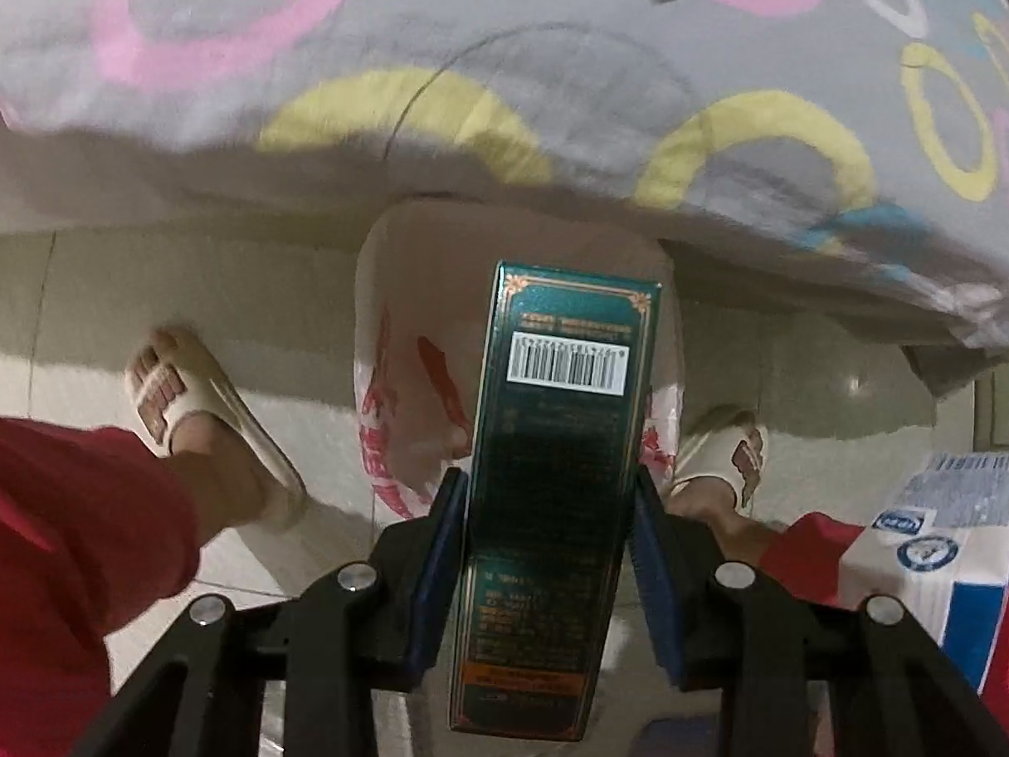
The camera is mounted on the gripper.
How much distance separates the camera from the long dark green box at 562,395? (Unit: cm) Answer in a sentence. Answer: The long dark green box at 562,395 is at a depth of 11 centimetres.
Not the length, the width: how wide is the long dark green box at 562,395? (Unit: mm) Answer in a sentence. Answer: The estimated width of the long dark green box at 562,395 is 35 millimetres.
